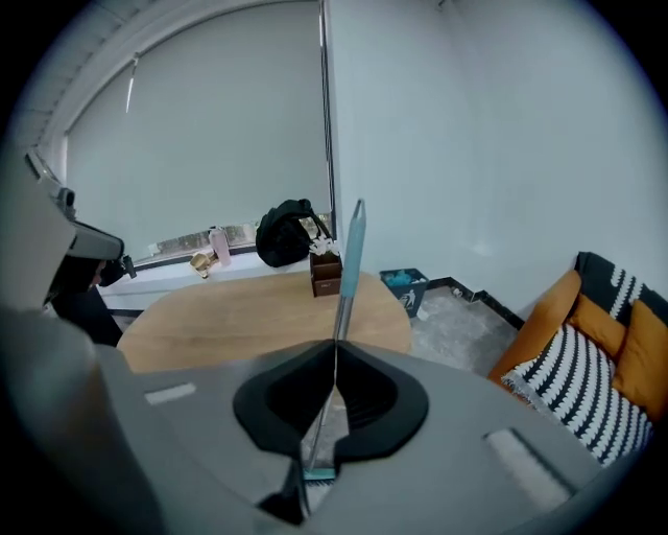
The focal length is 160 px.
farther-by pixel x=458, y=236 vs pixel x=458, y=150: 266 millimetres
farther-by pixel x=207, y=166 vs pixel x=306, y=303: 321 millimetres
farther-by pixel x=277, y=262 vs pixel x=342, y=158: 131 millimetres
